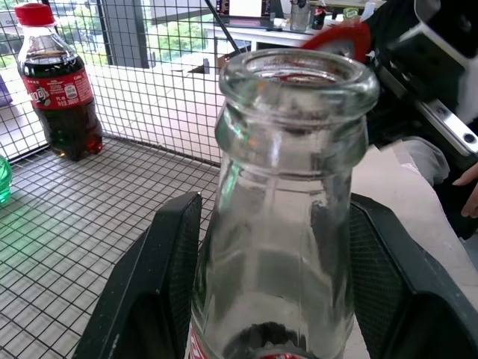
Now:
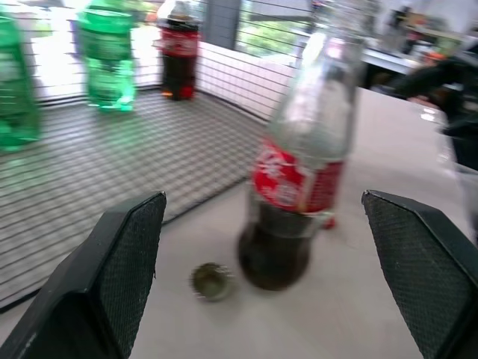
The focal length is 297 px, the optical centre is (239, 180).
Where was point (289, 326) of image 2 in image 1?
out of view
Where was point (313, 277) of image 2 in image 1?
out of view
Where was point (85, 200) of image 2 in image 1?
out of view
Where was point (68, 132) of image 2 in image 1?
out of view
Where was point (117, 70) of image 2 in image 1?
out of view
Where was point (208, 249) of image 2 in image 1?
out of view
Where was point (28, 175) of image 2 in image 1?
out of view
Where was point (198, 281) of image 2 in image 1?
out of view
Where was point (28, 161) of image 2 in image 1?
out of view
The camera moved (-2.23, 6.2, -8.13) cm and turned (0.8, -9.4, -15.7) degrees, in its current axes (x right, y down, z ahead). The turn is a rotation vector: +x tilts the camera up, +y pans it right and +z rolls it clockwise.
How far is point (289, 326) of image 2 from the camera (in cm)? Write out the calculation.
Same point in image 1: out of view, so can't triangulate
Estimated depth ≈ 17.6 cm
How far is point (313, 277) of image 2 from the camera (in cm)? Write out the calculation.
Same point in image 1: out of view, so can't triangulate
Estimated depth ≈ 20.6 cm
